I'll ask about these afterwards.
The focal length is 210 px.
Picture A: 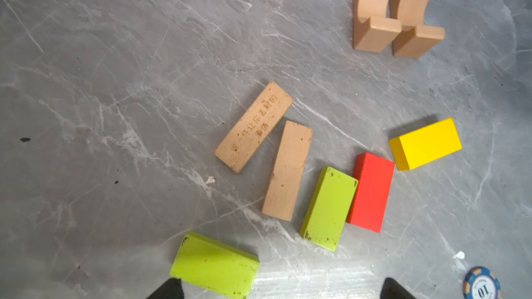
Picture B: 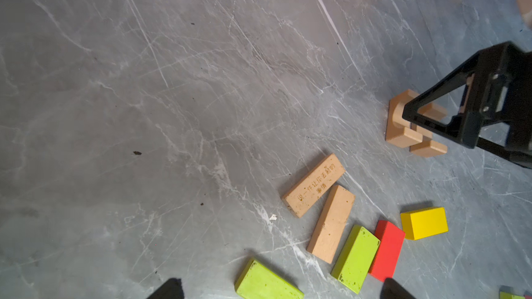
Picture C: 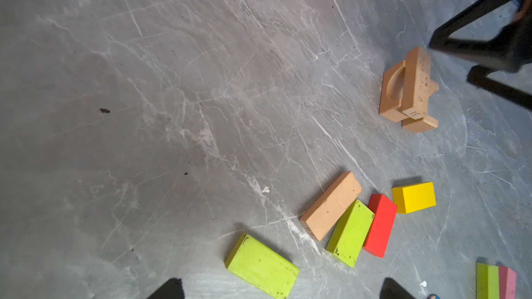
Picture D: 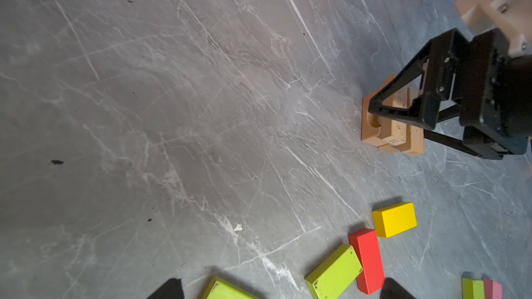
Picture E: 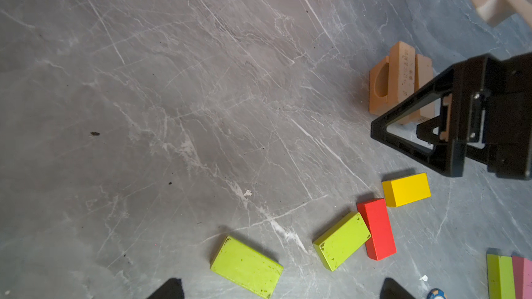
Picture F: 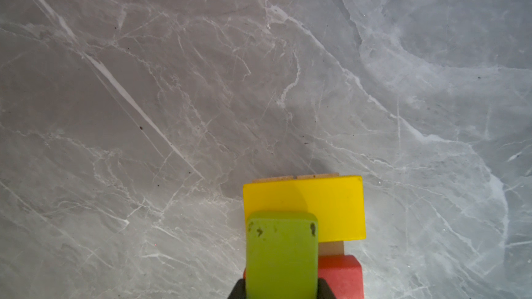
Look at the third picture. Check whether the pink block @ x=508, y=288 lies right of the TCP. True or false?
True.
